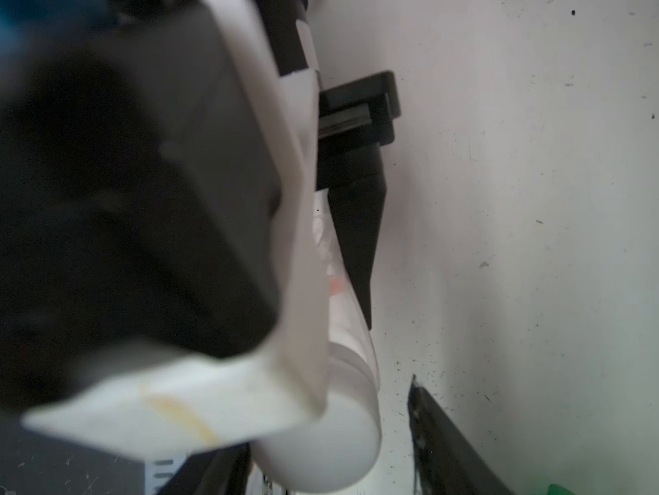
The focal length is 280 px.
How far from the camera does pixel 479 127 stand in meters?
0.308

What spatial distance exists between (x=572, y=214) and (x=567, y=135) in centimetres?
8.6

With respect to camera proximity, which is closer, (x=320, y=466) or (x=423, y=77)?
(x=320, y=466)

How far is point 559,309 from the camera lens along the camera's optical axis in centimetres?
30.2

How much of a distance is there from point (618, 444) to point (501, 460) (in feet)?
0.439

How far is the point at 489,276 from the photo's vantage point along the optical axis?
299mm

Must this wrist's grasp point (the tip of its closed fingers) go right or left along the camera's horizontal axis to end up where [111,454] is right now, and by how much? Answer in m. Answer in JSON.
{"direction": "left", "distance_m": 0.209}

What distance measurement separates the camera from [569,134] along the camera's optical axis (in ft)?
1.030

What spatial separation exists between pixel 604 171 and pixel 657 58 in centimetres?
15.5

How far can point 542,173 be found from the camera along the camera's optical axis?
0.309m

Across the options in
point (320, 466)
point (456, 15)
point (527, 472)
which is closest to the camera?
point (320, 466)

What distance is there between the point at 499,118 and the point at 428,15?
0.448ft

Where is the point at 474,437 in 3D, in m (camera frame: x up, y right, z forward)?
(-0.185, 0.151, 0.289)

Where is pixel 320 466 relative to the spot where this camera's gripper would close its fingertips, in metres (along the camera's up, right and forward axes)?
(-0.009, -0.005, -0.015)

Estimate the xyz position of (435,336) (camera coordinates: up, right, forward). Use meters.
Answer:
(-0.087, 0.112, 0.293)

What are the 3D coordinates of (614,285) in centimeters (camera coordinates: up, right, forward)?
(-4.0, 32.1, 30.7)

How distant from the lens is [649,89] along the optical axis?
323 millimetres

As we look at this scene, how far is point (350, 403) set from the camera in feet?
0.244

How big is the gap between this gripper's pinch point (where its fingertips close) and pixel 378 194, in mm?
68

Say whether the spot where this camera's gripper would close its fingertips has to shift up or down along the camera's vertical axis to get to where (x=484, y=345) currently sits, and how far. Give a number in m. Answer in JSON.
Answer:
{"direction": "down", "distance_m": 0.048}

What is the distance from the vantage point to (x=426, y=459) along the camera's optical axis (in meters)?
0.081

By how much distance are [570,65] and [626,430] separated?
38.7 cm

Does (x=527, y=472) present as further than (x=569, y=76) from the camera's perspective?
No

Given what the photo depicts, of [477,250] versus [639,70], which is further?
[639,70]

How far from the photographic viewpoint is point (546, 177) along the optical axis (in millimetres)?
309

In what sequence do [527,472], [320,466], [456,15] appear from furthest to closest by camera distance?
1. [456,15]
2. [527,472]
3. [320,466]

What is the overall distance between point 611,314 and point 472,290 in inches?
6.43
